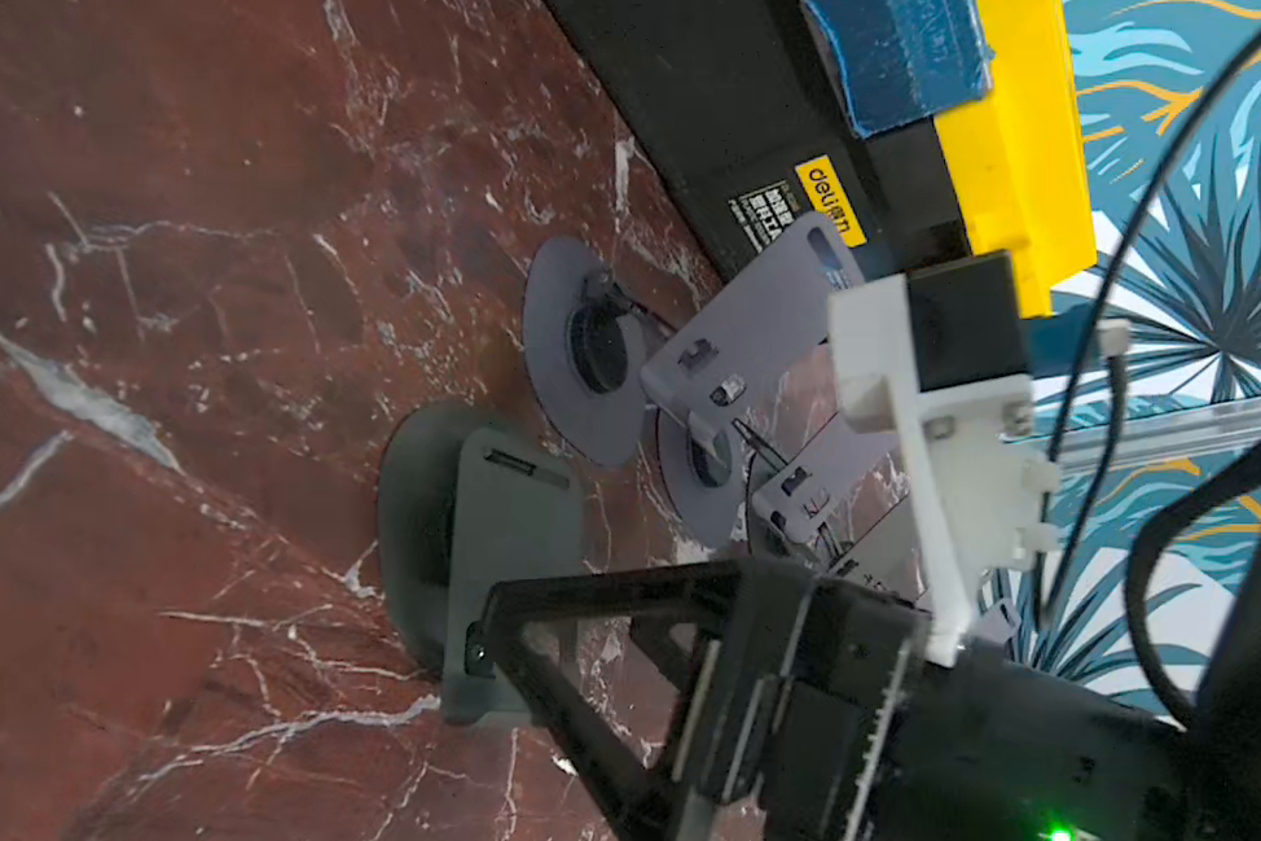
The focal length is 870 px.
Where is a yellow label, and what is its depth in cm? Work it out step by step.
Pixel: (814, 174)
Edge pixels: (810, 159), (850, 245)
Apparent span = √((850 − 810)² + (245 − 159)²) = 95 px
Actual span ≈ 4.5 cm
Distance from the camera = focal length × actual span ÷ apparent span = 870 × 4.5 ÷ 95 = 41.2 cm
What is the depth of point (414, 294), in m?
0.270
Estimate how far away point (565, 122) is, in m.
0.360
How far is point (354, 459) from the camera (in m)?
0.241
